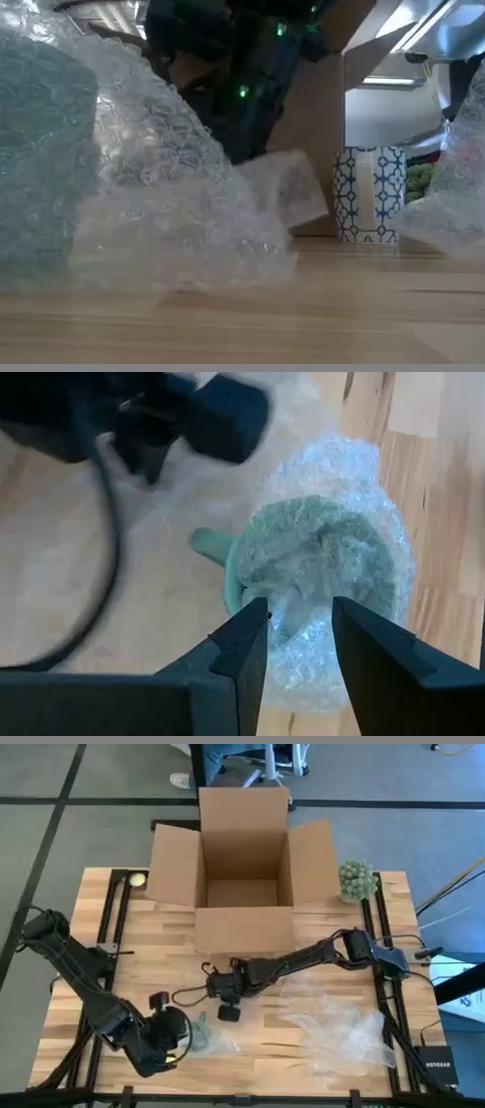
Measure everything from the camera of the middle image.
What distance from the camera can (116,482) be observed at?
0.284m

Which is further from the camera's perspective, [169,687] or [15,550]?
[15,550]

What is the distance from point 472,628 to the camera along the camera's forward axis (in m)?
0.242

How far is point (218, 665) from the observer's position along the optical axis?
0.063 metres

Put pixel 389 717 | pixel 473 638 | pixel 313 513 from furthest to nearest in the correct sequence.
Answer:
pixel 473 638, pixel 313 513, pixel 389 717

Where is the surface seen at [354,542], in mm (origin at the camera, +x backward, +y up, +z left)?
(-137, 5, -48)

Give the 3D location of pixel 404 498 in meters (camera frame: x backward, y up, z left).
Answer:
(-0.268, 0.047, -0.137)

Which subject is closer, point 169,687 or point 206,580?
point 169,687

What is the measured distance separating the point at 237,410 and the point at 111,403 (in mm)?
62

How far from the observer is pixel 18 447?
0.296 m

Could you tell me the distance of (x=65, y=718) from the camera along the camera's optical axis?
0.038m

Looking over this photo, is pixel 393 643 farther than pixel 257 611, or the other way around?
pixel 257 611

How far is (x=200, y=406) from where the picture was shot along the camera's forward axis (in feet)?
0.584

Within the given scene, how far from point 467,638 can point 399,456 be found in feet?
0.522

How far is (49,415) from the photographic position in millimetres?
151

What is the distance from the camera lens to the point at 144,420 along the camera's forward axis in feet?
0.690

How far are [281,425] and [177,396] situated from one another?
125 millimetres

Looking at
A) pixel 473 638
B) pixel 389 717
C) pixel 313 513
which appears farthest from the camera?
pixel 473 638

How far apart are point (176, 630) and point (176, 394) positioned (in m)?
0.163

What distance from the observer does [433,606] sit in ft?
0.813

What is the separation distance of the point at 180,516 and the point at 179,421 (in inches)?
3.76

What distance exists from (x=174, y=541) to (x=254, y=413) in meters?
0.130

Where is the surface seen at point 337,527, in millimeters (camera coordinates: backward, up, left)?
(-138, 11, -40)
